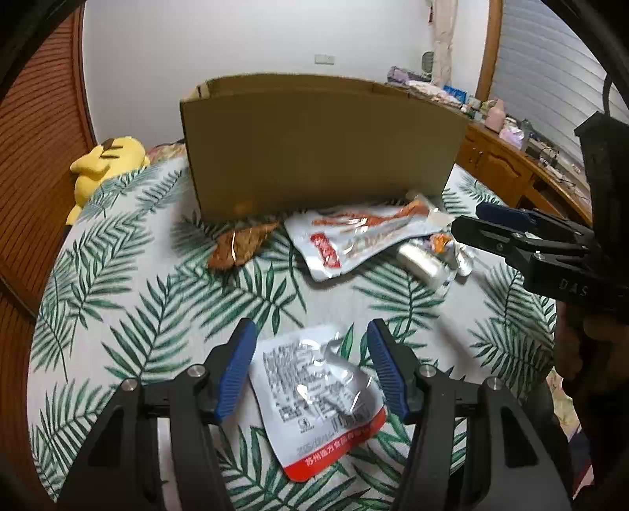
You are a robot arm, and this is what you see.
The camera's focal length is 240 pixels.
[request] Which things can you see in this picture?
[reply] I can see a cardboard box, several snack-like packets, a leaf-patterned cloth, a yellow plush-looking toy, a wooden cabinet, window blinds and black gripper parts with blue pads.
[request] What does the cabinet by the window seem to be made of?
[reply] It seems to be made of brown wood.
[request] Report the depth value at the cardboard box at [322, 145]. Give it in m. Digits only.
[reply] 0.194
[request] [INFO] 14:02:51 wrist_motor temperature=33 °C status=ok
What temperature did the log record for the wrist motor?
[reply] The log recorded a wrist motor temperature of 33 °C.
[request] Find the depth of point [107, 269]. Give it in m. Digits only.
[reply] 0.170
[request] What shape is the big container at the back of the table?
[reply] Rectangular, like a box
